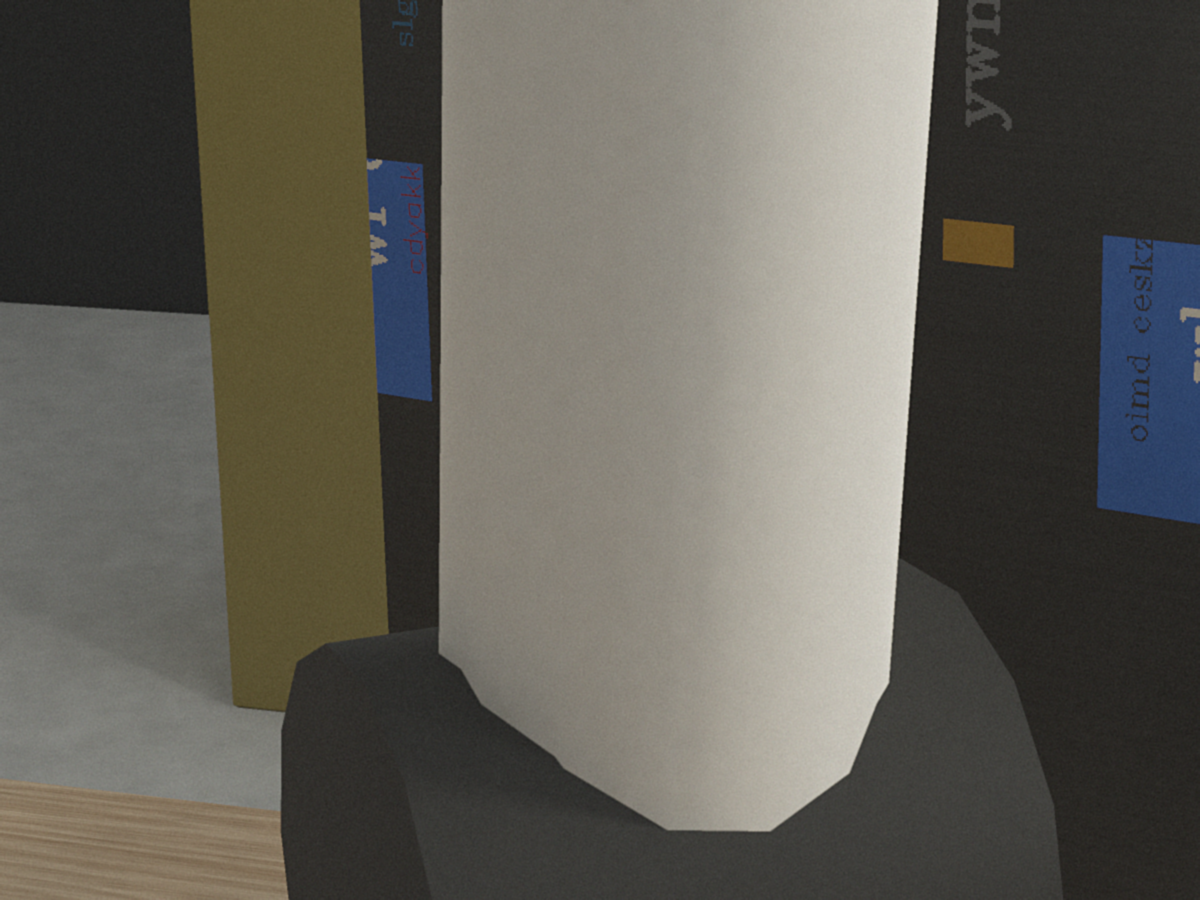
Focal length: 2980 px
Please identify which of the spot at (257, 878) and the spot at (652, 255) is nearest the camera.
the spot at (652, 255)
Please identify which of the spot at (1059, 703) and the spot at (723, 702) is nearest the camera.
the spot at (723, 702)
Please identify which of the spot at (342, 850) and the spot at (371, 554) is nearest the camera.
the spot at (342, 850)
